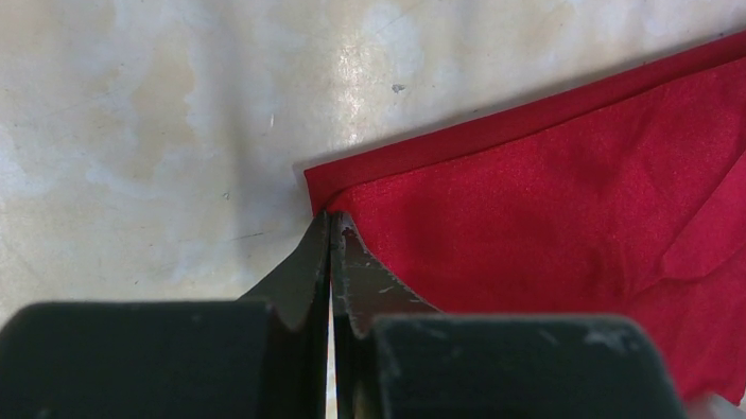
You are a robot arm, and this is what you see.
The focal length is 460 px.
**Question:** In 3D, how far are the fingertips from the red cloth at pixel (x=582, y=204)? Report lengths in cm.
**Answer:** 11.0 cm

